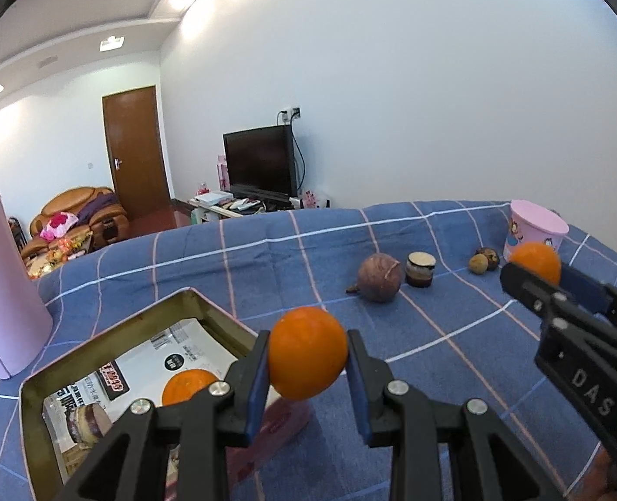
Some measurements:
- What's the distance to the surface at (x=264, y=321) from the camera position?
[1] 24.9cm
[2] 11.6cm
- [1]
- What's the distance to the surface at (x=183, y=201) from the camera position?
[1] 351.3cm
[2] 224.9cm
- [1]
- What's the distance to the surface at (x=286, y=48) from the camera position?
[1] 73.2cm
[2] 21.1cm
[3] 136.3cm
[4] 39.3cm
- [3]
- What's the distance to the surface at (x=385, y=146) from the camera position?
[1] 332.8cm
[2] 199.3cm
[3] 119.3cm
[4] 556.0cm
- [3]
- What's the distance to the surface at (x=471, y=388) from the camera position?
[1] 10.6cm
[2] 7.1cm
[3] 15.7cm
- [3]
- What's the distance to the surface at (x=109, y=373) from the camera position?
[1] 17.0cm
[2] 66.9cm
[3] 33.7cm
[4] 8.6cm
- [1]
